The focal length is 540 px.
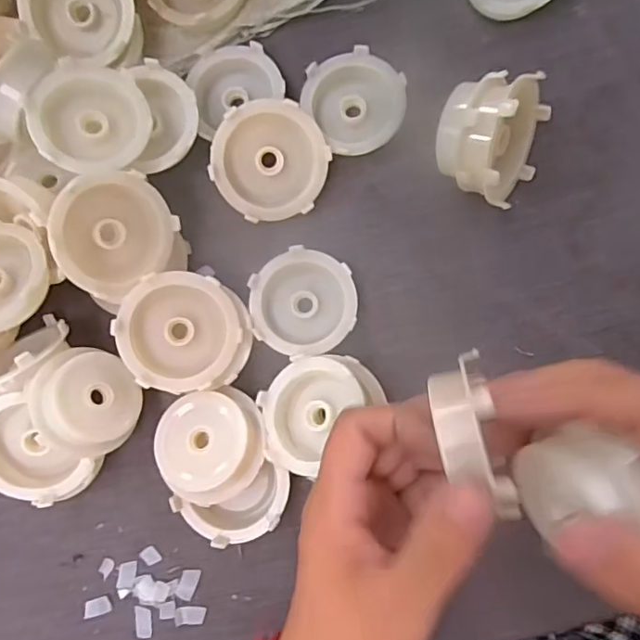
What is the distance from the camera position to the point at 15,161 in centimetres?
28.7

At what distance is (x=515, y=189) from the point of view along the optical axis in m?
0.286

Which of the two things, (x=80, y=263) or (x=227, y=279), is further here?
(x=227, y=279)

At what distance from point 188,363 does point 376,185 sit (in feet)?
0.449

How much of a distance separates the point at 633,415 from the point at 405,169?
0.178 m

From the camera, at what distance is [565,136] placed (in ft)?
0.942

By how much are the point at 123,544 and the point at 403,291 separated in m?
0.200

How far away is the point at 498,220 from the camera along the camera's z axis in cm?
28.7

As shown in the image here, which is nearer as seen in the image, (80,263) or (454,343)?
(80,263)

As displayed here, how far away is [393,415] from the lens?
0.209 m

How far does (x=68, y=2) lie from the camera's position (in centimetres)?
28.0

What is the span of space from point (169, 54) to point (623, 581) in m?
0.324

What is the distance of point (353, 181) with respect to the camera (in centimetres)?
29.5

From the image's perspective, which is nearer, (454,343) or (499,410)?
(499,410)

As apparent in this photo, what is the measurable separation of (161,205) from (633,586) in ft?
0.790

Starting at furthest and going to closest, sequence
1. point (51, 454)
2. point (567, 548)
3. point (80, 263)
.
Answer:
point (51, 454), point (80, 263), point (567, 548)

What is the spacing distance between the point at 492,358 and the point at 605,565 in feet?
0.435

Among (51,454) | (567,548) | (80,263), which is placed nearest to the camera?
(567,548)

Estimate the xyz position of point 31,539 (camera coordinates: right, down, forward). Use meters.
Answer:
(-0.155, 0.118, 0.291)

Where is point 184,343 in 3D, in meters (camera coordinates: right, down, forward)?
(-0.068, 0.012, 0.272)

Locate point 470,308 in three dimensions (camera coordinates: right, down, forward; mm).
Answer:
(79, -6, 286)

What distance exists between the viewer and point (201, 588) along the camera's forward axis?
28.1 cm

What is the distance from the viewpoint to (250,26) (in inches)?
11.88
